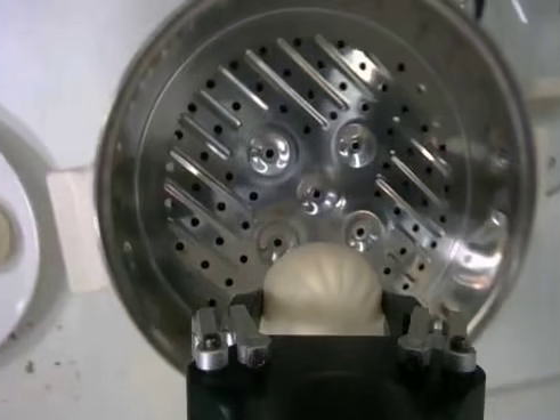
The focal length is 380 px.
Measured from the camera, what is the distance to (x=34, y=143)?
416mm

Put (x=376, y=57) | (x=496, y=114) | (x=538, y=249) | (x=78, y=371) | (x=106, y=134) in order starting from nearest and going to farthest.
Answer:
(x=106, y=134) → (x=496, y=114) → (x=376, y=57) → (x=78, y=371) → (x=538, y=249)

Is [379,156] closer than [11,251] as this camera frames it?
Yes

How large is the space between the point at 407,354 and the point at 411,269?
0.20 m

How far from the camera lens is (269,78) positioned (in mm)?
295

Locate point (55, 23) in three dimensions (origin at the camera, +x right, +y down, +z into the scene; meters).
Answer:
(-0.229, -0.190, 0.402)

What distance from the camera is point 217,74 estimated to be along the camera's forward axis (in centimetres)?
28.9

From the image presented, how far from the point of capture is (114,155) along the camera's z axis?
234mm

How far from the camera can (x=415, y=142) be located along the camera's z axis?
317 millimetres

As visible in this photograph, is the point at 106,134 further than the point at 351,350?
Yes

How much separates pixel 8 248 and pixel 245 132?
0.30m

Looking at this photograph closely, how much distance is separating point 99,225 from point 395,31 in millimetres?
252

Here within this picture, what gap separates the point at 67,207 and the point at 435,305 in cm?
28.7

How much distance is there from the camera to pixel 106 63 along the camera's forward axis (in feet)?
1.35

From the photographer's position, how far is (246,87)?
0.29 metres

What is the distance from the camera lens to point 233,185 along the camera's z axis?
0.31 metres

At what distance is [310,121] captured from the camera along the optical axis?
305mm

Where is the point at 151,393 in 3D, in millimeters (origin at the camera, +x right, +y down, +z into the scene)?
(-159, 226, 474)

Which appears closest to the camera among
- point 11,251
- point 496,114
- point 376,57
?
point 496,114

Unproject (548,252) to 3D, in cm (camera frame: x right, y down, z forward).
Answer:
(38.4, 6.1, 51.3)

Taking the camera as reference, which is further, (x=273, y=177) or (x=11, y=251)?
(x=11, y=251)

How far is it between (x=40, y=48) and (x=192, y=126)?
233 mm

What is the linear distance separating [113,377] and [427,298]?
1.244 ft
